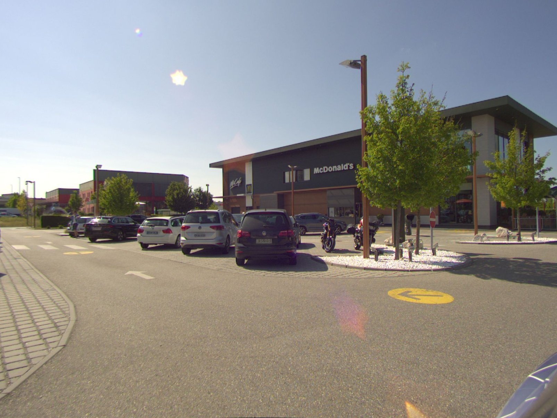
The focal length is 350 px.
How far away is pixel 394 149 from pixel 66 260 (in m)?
10.5

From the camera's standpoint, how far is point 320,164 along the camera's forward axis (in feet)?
131

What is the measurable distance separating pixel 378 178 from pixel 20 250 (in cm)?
1469

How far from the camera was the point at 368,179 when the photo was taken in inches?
374

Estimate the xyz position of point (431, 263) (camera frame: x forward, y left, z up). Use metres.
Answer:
(9.07, -3.91, -1.34)

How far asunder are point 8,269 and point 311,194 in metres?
34.2

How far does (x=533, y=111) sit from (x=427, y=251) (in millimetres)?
24900

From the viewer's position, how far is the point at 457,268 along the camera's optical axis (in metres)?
8.54

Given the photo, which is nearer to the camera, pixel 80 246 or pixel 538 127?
pixel 80 246

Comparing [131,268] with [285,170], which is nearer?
[131,268]

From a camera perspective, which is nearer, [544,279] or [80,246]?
[544,279]

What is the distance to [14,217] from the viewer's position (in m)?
72.4

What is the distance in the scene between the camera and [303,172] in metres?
44.2

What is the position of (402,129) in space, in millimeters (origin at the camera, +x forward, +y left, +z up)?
(9144, -3223, 1984)

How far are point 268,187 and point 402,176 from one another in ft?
126

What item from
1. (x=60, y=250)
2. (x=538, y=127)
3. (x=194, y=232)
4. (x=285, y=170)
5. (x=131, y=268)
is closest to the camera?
(x=131, y=268)

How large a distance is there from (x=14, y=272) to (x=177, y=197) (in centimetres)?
4643

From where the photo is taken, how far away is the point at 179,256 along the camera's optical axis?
12032 mm

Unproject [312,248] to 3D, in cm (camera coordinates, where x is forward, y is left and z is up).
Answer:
(1423, -138, -156)

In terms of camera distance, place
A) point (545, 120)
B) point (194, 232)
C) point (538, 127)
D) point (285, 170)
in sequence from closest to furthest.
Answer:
point (194, 232) → point (545, 120) → point (538, 127) → point (285, 170)

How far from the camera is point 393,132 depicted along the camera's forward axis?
8.98 m

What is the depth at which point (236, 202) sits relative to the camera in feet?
173

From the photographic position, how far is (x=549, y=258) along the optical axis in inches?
413
